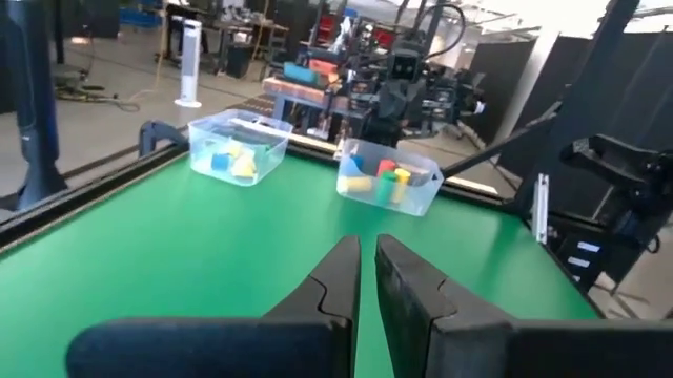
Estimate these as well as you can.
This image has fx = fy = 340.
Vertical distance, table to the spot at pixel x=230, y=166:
2.8 centimeters
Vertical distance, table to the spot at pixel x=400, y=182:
5.2 centimeters
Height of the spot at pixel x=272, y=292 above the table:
0.0 centimeters
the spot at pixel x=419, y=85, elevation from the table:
22.8 centimeters
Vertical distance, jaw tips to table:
22.3 centimeters
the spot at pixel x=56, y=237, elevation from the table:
0.0 centimeters
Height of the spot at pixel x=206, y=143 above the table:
6.0 centimeters
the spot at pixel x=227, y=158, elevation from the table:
4.2 centimeters
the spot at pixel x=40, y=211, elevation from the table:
1.5 centimeters
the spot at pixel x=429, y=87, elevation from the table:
22.7 centimeters
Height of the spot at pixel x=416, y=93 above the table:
21.6 centimeters
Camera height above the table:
28.4 centimeters
